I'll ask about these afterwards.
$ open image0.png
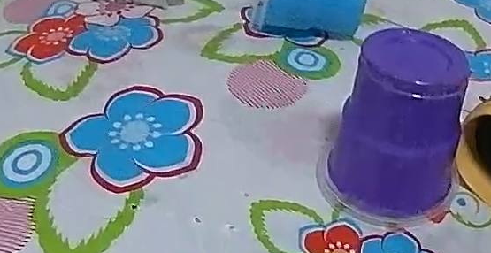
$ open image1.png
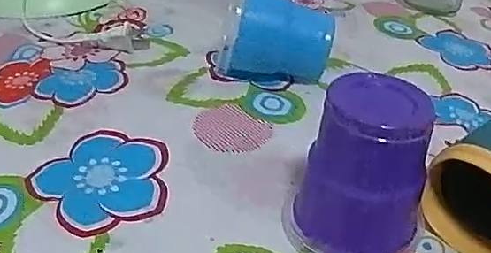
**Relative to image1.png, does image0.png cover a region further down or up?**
down

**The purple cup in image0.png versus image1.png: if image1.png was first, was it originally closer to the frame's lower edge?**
yes

